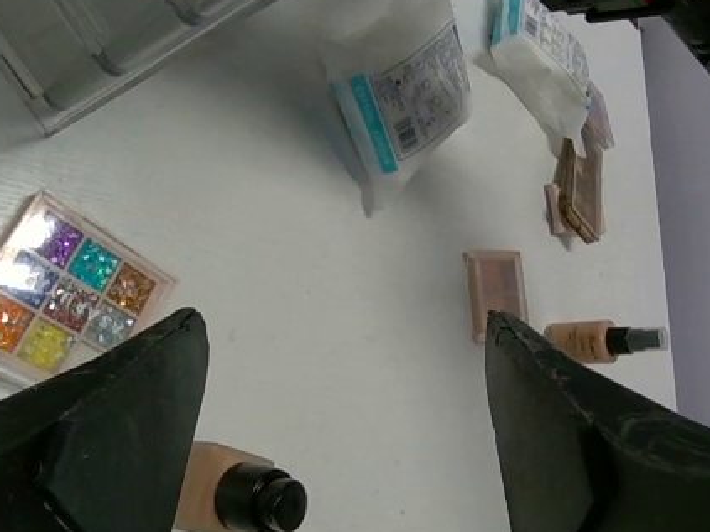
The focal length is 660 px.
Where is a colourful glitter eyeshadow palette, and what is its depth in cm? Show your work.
Location: (64, 291)
Edges: (11, 380), (108, 235)
Span in pixels = √((108 − 11)² + (380 − 235)²) = 174 px
True span ≈ 7.0 cm
Distance = focal length × true span ÷ span in pixels = 660 × 7.0 ÷ 174 = 26.6 cm
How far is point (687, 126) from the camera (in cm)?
88.8
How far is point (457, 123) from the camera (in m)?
0.436
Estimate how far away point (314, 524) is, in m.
0.351
